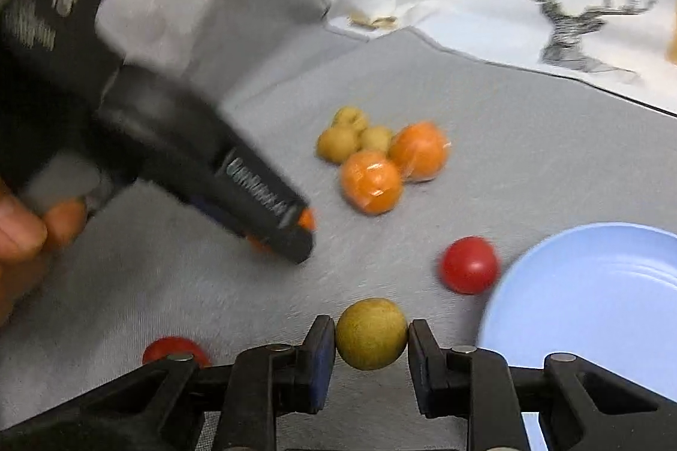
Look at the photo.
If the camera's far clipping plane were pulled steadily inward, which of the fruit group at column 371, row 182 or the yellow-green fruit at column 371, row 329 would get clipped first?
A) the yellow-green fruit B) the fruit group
B)
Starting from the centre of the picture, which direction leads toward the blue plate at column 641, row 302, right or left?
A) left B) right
B)
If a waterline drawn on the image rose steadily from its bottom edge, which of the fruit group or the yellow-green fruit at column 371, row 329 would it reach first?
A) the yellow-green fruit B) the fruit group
A)
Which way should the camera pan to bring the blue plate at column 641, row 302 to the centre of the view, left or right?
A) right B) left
A)
